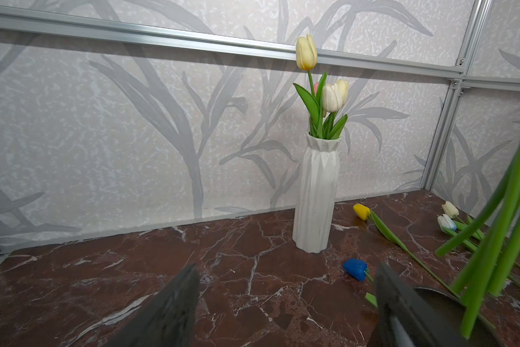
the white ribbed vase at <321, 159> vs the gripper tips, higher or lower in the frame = higher
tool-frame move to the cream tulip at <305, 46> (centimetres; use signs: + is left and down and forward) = -3.4, -7.1, 29.9
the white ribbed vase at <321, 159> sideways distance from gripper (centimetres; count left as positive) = -7.0
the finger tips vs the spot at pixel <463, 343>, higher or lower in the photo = higher
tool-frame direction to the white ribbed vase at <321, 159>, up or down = down
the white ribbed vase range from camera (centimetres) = 41.6
